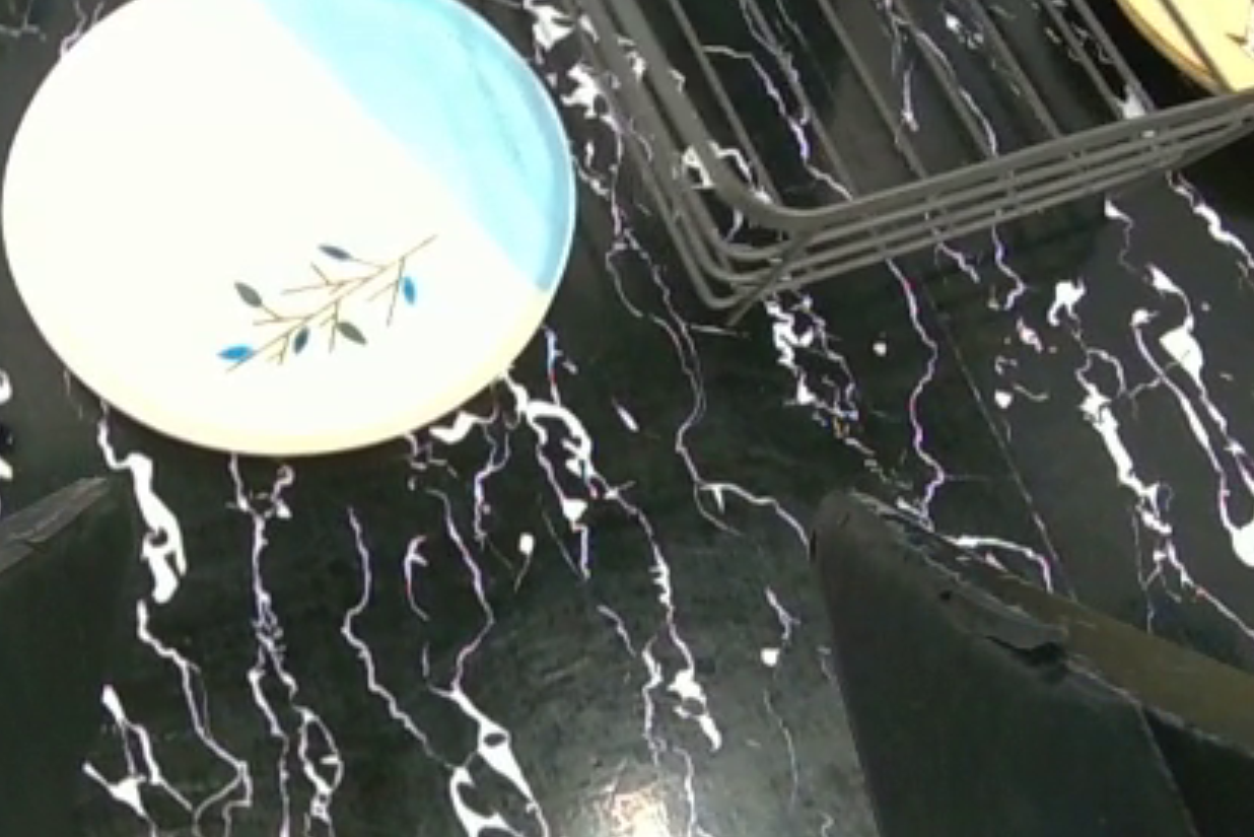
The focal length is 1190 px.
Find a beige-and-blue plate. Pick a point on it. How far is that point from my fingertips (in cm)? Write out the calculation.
Where the fingertips would meet: pixel (473, 527), depth ≈ 14.9 cm
Beige-and-blue plate: pixel (287, 214), depth ≈ 44.0 cm
Ahead = object depth − fingertip depth = 44.0 − 14.9 = 29.1 cm
Right of the fingertips ≈ -7.2 cm
Down from the fingertips ≈ -7.8 cm
Total distance = √(ahead² + right² + down²) = √(29.1² + (-7.2)² + (-7.8)²) = 31.0 cm
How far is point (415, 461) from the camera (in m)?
0.417
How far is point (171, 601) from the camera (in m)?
0.392
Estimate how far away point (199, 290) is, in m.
0.425
